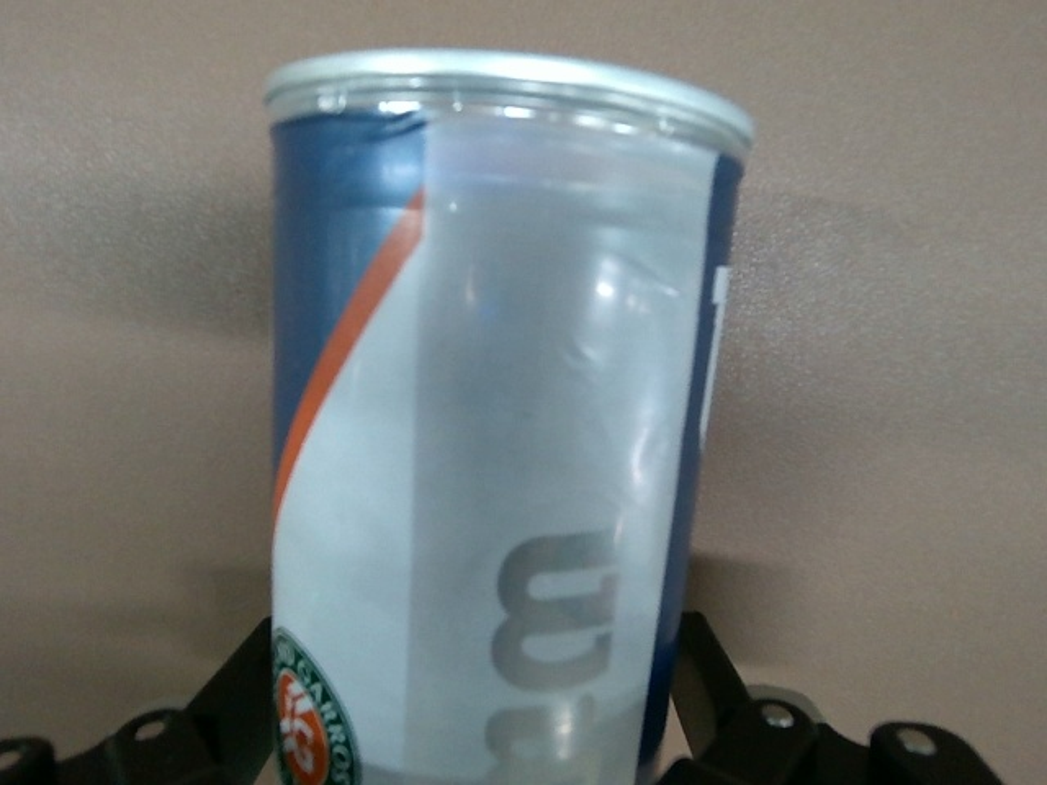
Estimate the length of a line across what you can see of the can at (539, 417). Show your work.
True size ≈ 7.3 cm
Edges: (275, 417), (705, 417)
Apparent size = 705 - 275 = 430 px
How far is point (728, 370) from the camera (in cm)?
14.4
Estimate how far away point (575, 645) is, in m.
0.100
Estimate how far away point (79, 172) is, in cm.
14.3
